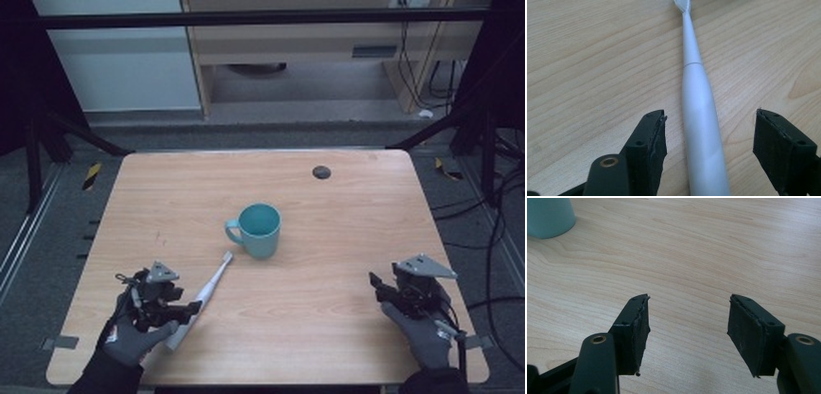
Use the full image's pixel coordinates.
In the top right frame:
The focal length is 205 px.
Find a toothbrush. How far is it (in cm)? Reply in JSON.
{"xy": [701, 123], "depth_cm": 14.1}
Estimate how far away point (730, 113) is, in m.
0.163
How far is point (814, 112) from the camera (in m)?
0.171
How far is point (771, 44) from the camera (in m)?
0.192
